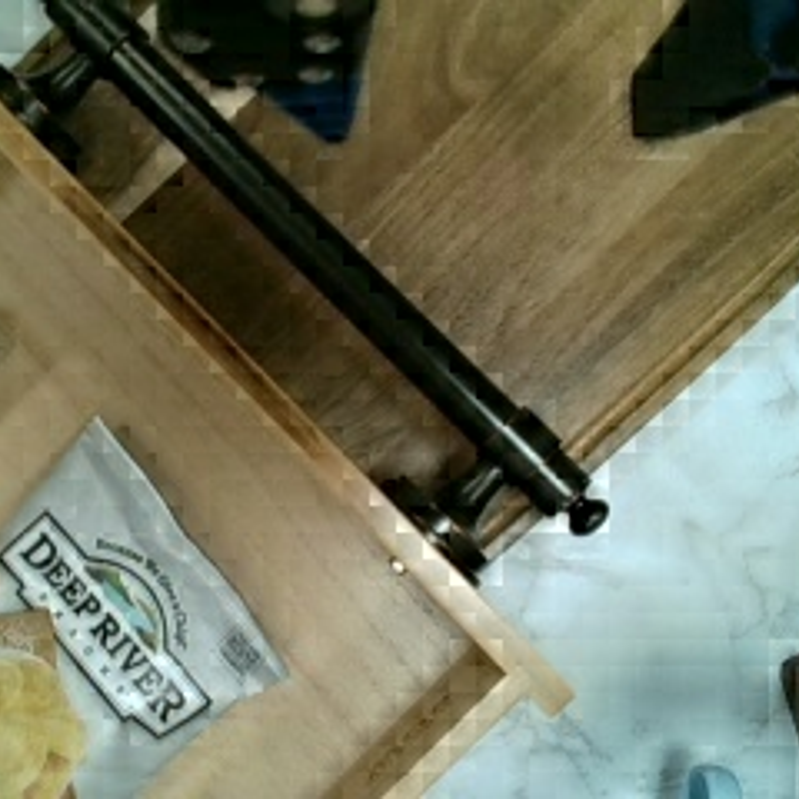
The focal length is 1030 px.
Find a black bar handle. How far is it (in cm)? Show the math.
Position in the image: (514, 441)
Edge pixels: (307, 278), (344, 240)
Span in the image = sqrt((344 - 307)**2 + (278 - 240)**2) = 53 px
Physical span ~ 2.0 cm
Distance from the camera = focal length * physical span / span in the image = 1030 * 2.0 / 53 = 38.9 cm
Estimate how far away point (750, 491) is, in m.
0.442
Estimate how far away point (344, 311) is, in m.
0.386
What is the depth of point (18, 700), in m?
0.398
